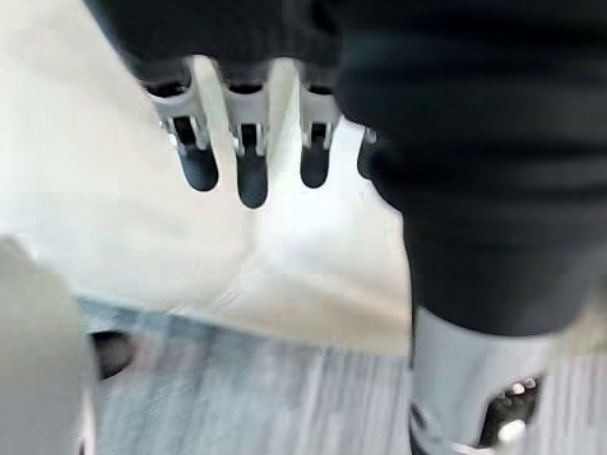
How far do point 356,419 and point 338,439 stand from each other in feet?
0.159

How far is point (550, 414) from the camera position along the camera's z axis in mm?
936

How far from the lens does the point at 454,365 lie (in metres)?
0.071

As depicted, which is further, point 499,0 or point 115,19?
point 115,19

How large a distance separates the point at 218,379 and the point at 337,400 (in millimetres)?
225

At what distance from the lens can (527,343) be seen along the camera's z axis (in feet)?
0.215

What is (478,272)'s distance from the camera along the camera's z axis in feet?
0.201

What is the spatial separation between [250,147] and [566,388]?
1.158 meters

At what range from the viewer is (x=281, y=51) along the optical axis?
0.077 m

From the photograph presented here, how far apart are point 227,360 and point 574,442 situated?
951 mm

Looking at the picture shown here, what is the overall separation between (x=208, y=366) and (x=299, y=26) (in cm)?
58.3

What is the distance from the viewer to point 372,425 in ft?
2.274

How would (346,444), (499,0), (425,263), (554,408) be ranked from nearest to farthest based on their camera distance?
(499,0), (425,263), (346,444), (554,408)

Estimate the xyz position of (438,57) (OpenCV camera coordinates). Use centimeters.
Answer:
(1.7, -2.1, 5.1)

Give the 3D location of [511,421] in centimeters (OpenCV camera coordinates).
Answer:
(4.1, 3.8, 7.4)

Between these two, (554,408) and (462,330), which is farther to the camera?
(554,408)

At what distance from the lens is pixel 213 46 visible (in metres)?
0.079

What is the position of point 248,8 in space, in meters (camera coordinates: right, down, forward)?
(-0.009, -0.036, 0.069)

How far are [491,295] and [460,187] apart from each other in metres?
0.019

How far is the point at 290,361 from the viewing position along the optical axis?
64.2 cm

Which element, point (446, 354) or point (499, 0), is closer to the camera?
point (499, 0)

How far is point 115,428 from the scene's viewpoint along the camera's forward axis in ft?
1.633

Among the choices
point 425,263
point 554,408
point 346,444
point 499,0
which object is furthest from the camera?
point 554,408
